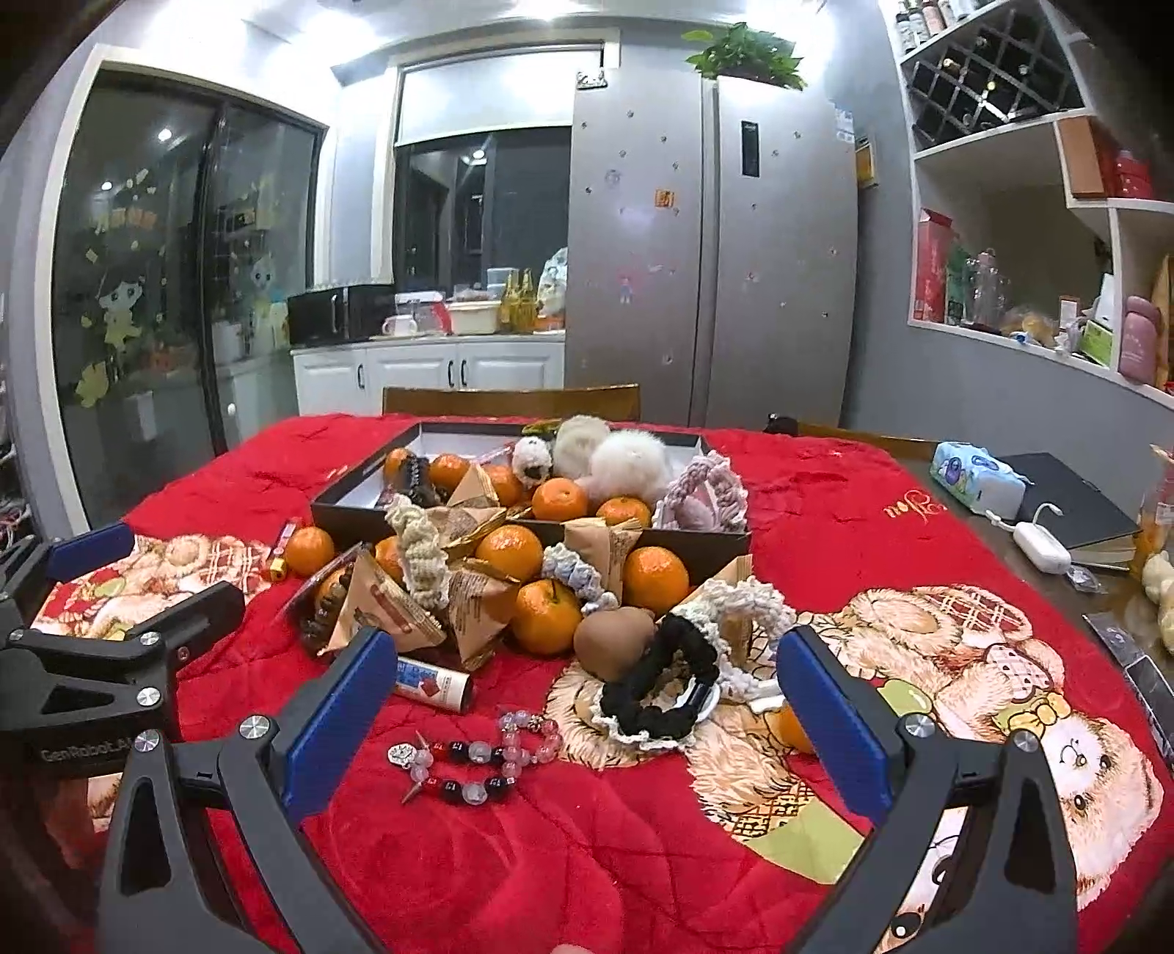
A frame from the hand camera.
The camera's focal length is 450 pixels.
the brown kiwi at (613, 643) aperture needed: 0.042m
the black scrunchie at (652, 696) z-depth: 0.200m
